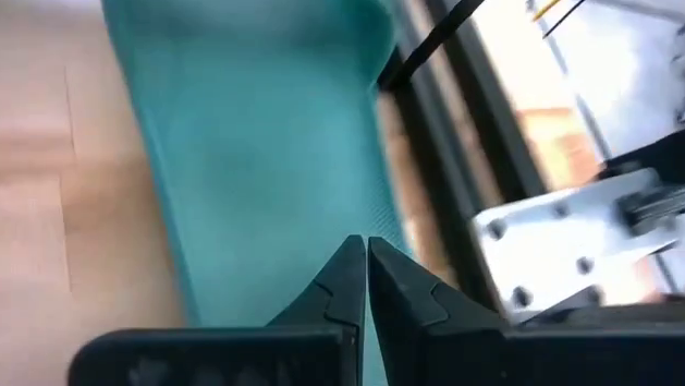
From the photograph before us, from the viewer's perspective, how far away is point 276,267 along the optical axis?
135 millimetres

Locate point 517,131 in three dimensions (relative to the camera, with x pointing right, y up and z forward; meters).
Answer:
(0.103, 0.036, 0.208)

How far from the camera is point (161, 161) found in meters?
0.13

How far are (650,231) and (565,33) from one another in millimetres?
2736

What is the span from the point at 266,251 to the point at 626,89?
10.381 ft

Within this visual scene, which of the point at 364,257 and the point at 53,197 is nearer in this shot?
the point at 364,257

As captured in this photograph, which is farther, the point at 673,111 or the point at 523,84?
the point at 673,111

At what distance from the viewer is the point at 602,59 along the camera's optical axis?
2471 mm

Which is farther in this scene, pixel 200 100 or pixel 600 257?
pixel 600 257

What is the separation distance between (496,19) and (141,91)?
0.27m

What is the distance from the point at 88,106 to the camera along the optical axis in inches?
4.92

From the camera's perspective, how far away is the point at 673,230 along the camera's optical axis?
23.6 cm

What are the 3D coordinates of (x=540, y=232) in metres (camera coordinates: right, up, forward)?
(0.099, -0.020, 0.178)

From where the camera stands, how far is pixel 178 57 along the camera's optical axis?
0.14m

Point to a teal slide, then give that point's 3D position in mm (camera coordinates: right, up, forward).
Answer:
[267,159], at (-31, 14, 148)

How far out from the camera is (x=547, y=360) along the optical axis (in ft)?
0.12

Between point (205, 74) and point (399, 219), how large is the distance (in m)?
0.11

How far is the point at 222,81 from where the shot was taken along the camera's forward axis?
149 mm
